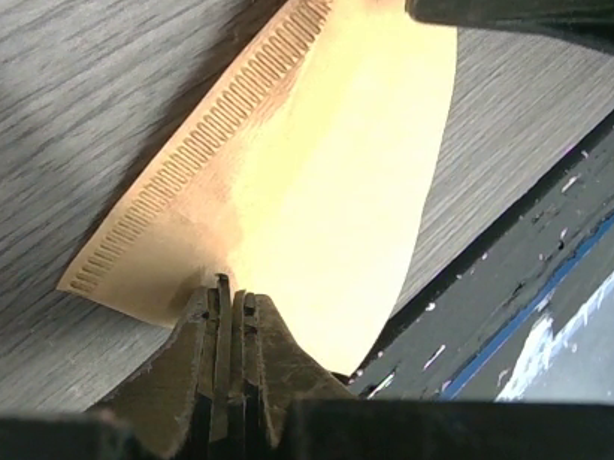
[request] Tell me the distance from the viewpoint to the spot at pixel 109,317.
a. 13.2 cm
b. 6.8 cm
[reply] a.
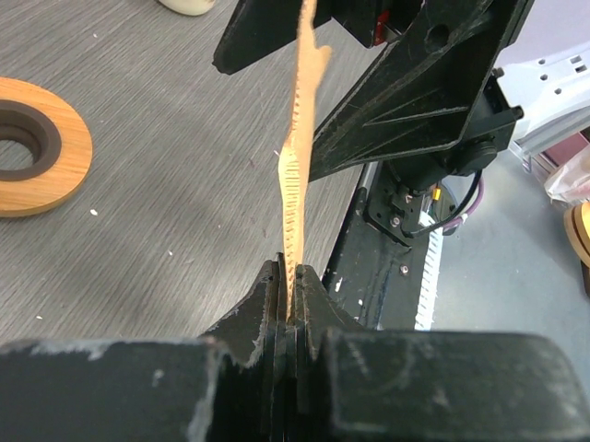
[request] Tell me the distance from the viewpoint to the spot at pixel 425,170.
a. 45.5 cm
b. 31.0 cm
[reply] a.
